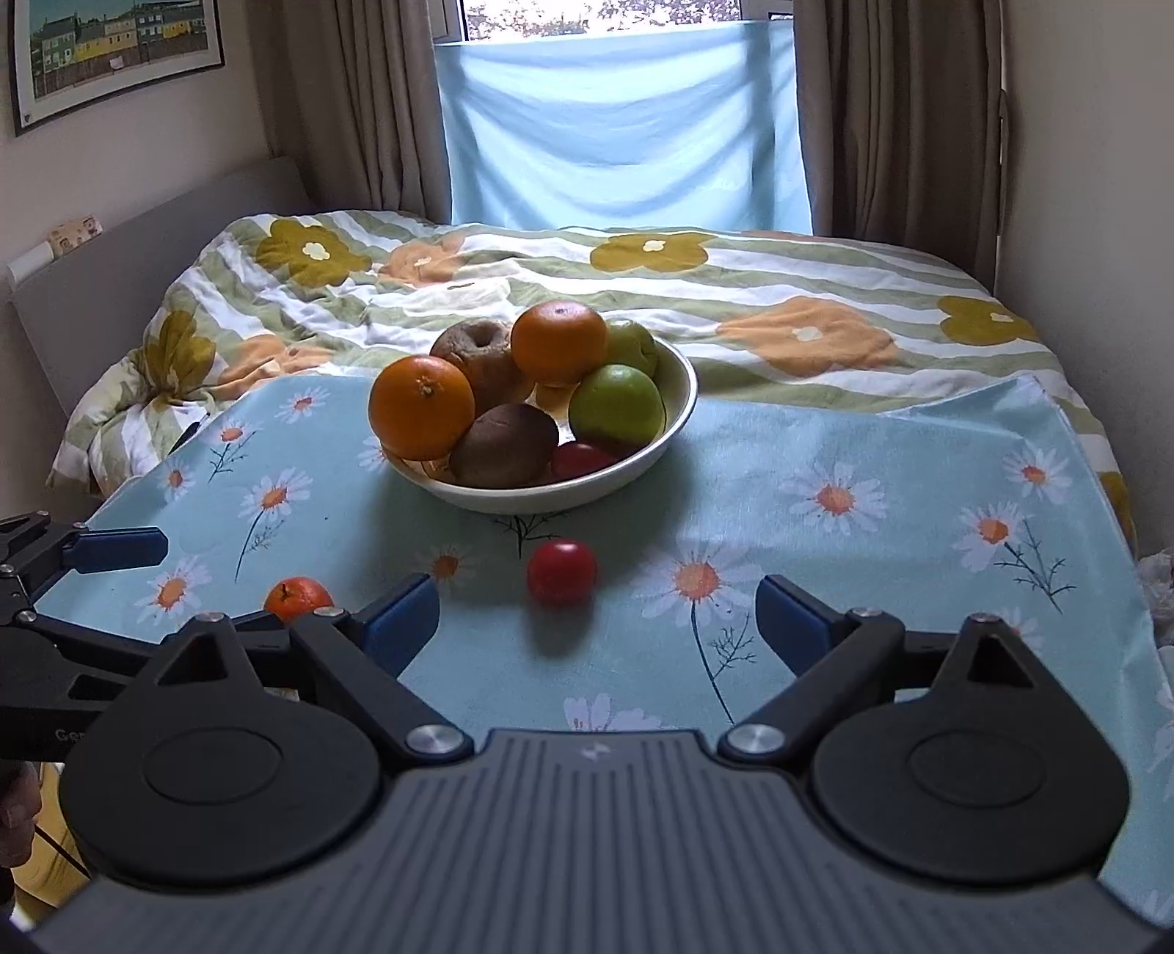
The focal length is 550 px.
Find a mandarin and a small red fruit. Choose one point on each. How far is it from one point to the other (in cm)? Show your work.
Mandarin: pixel (294, 596), depth ≈ 22.8 cm
Small red fruit: pixel (562, 573), depth ≈ 23.9 cm
Gap across the image ≈ 13.1 cm
Depth gap = 23.9 − 22.8 = 1.1 cm
Total distance = √(gap across the image² + depth gap²) = √(13.1² + 1.1²) = 13.1 cm
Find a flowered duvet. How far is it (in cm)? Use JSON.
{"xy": [734, 279], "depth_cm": 98.9}
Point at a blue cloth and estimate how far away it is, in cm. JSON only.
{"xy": [881, 588], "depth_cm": 23.1}
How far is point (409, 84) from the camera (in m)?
1.318
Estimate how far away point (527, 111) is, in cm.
143.2
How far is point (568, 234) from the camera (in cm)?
122.9
